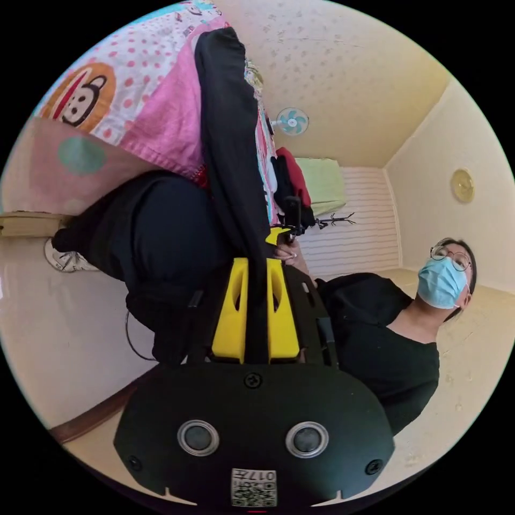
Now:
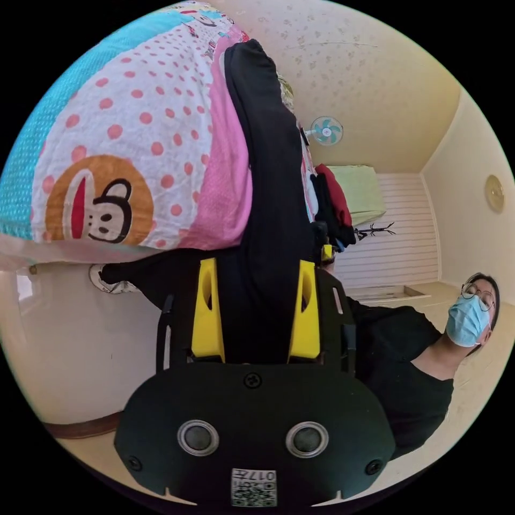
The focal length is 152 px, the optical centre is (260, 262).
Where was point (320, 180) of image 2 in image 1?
[280, 162]
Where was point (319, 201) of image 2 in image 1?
[278, 180]
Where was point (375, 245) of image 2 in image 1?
[335, 234]
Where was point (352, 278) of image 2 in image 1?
[314, 266]
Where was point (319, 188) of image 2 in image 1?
[278, 168]
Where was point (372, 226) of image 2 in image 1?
[332, 216]
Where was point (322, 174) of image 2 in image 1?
[282, 156]
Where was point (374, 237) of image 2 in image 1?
[335, 226]
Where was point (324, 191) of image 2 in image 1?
[283, 171]
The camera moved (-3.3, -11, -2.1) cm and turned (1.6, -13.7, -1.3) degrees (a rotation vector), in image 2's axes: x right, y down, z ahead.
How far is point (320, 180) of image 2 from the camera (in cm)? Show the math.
Match in image 1: (280, 162)
Lens distortion: too large to triangulate
Depth by eye ~ 80.1 cm
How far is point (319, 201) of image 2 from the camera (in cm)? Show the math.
Match in image 1: (278, 180)
Lens distortion: too large to triangulate
Depth by eye ~ 79.2 cm
